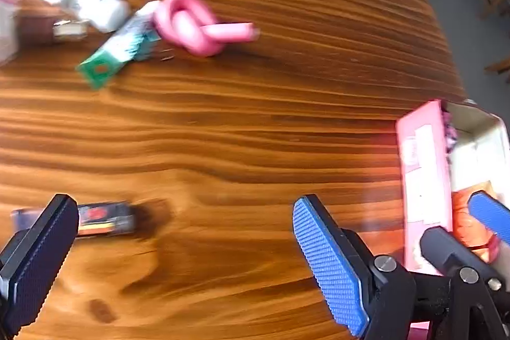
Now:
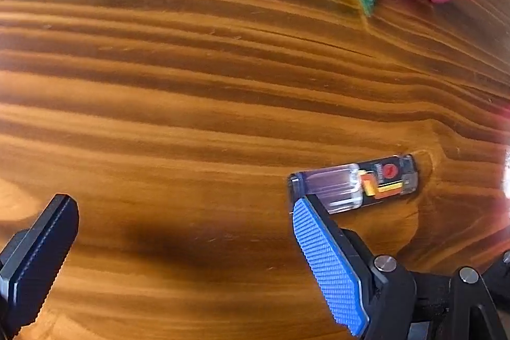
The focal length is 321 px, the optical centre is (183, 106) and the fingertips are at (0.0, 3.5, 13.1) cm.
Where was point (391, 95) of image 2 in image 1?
[120, 152]
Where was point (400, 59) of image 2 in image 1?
[142, 119]
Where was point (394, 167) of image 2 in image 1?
[104, 210]
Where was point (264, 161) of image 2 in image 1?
[3, 201]
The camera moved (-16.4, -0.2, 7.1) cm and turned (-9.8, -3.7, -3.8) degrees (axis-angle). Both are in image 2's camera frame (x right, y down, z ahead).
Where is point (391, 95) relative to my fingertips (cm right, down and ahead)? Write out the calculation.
Match in image 1: (120, 152)
Lens distortion: too large to triangulate
Depth ≈ 17.3 cm
Right of the camera ≈ 13.2 cm
Down from the camera ≈ -0.7 cm
From the fingertips = (right, down, depth) - fingertips = (13.2, -0.7, 17.3) - (0.0, 3.5, 13.1) = (13.2, -4.2, 4.2) cm
If I closed now, would that point be between the fingertips? no
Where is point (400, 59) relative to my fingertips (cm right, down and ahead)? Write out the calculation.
Match in image 1: (142, 119)
Lens distortion: too large to triangulate
Depth ≈ 18.0 cm
Right of the camera ≈ 14.7 cm
Down from the camera ≈ -3.2 cm
From the fingertips = (right, down, depth) - fingertips = (14.7, -3.2, 18.0) - (0.0, 3.5, 13.1) = (14.7, -6.7, 4.9) cm
If I closed now, would that point be between the fingertips? no
